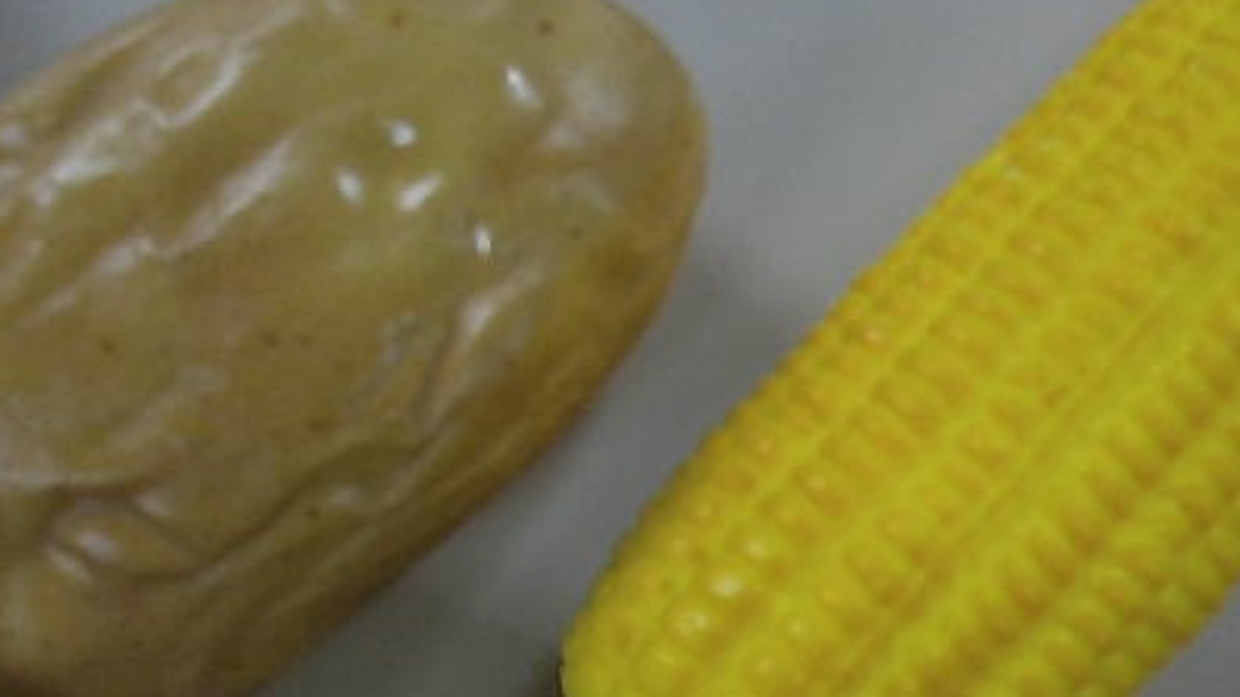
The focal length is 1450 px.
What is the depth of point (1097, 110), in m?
0.14
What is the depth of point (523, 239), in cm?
14.1
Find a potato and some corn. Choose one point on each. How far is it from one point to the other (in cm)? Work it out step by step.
Potato: at (276, 273), depth ≈ 13.4 cm
Corn: at (916, 576), depth ≈ 13.1 cm
Difference in the image plane ≈ 6.5 cm
Depth difference = 13.4 - 13.1 = 0.3 cm
Straight-line distance = √(difference in the image plane² + depth difference²) = √(6.5² + 0.3²) = 6.5 cm
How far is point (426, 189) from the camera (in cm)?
13.7
